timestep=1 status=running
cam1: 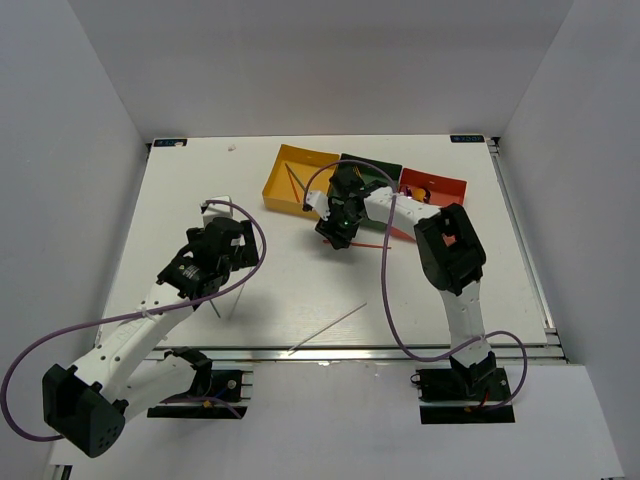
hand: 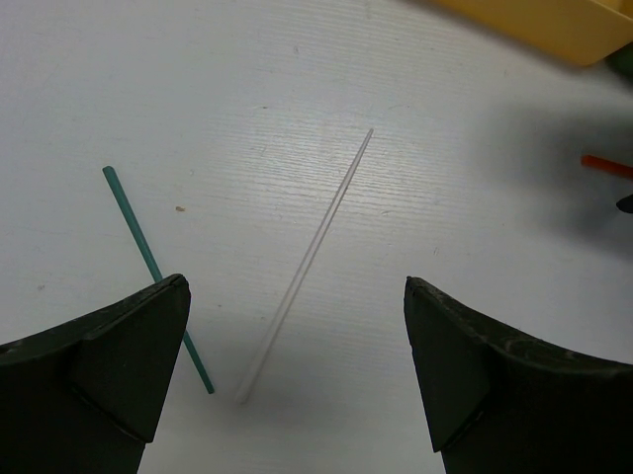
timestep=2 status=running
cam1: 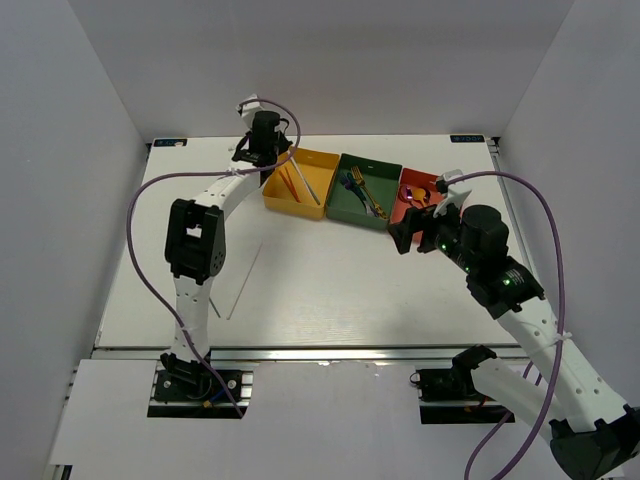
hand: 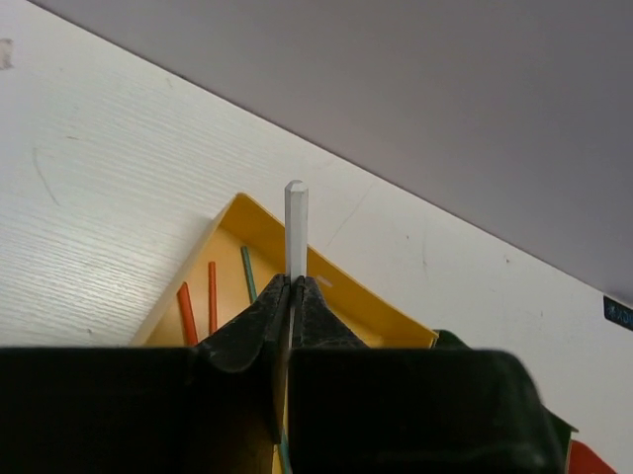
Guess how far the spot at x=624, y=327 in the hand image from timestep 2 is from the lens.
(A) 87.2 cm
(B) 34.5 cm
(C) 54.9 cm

(C) 54.9 cm

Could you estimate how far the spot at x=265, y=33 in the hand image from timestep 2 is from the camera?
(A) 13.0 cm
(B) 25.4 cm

(B) 25.4 cm

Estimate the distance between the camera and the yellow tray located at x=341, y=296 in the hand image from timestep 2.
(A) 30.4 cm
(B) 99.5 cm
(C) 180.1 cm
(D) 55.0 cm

(A) 30.4 cm

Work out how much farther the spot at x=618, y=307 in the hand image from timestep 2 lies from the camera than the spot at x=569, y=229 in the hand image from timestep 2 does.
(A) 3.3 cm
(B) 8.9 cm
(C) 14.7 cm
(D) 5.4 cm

(C) 14.7 cm

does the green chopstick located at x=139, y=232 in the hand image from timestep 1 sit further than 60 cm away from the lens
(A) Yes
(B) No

(B) No

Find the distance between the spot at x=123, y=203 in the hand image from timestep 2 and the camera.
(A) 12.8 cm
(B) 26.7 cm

(B) 26.7 cm

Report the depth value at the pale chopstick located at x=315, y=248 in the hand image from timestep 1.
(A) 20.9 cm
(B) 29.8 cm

(B) 29.8 cm

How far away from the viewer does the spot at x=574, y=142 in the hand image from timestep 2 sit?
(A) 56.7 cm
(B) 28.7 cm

(B) 28.7 cm

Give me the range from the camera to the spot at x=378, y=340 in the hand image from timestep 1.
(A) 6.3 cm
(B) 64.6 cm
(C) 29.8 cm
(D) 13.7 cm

(C) 29.8 cm

